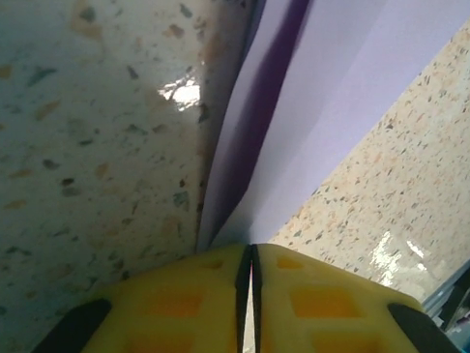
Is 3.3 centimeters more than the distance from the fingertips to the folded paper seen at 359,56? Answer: no
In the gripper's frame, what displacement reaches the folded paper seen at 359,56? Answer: 2.5 centimeters to the right / 4.7 centimeters up / 1.7 centimeters forward
